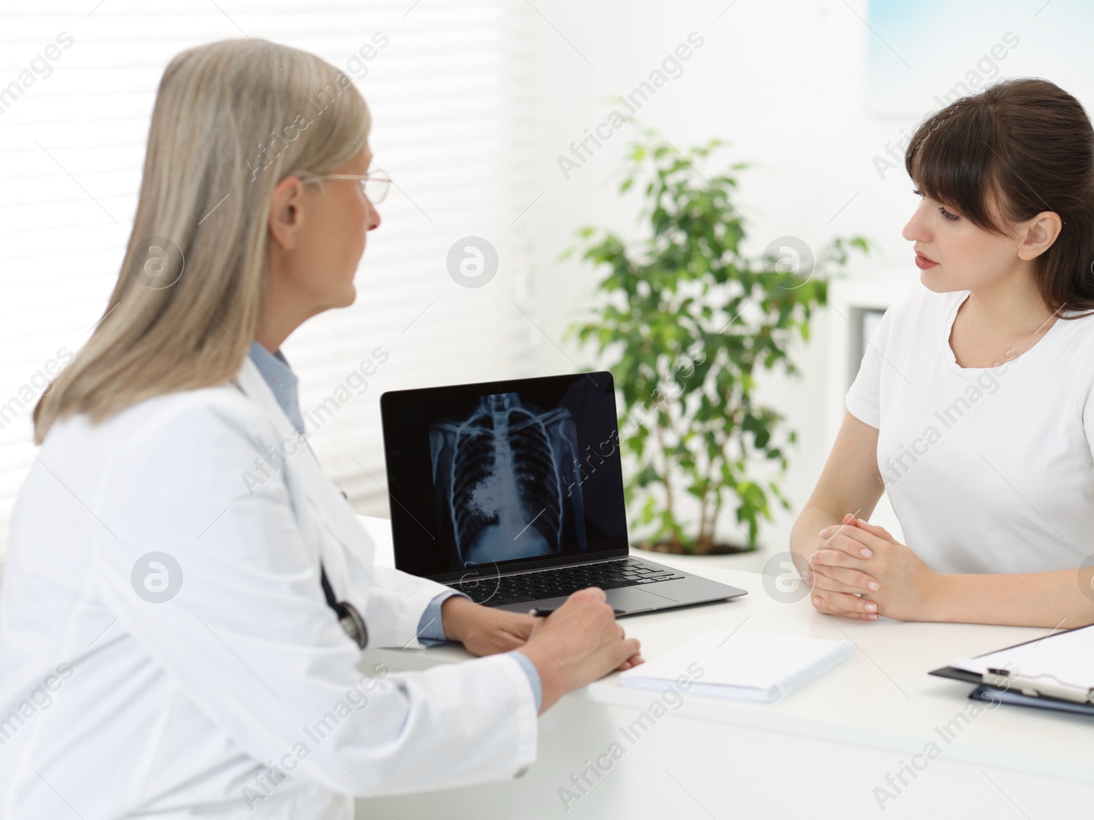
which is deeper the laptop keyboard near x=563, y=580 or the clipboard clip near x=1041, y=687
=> the laptop keyboard
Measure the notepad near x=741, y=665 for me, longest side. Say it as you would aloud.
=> twenty-three centimetres
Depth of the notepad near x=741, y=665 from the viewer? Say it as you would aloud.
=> one hundred ninety centimetres
